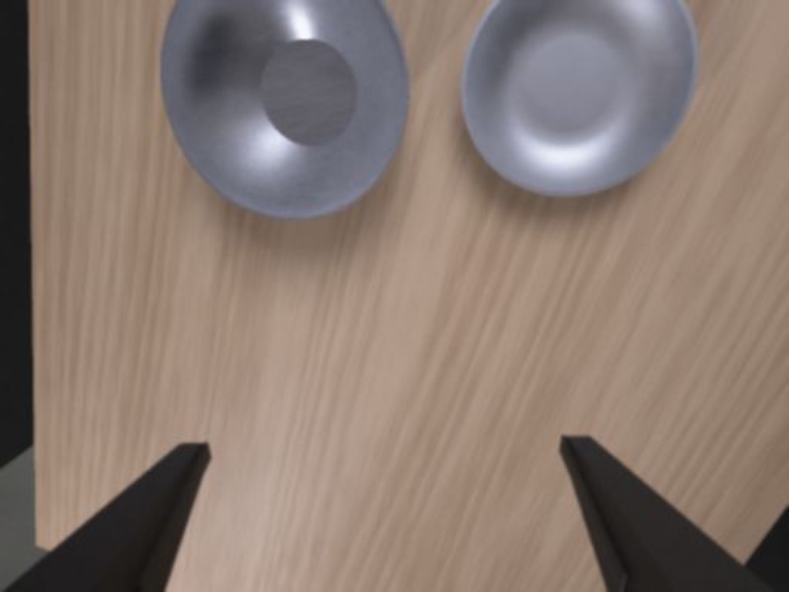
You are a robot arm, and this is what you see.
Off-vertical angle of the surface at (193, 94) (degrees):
35°
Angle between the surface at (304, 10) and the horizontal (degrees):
42°
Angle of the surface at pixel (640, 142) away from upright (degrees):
45°
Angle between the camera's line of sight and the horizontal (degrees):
68°
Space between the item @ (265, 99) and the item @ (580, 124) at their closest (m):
0.035 metres
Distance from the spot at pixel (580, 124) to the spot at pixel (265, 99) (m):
0.216 metres
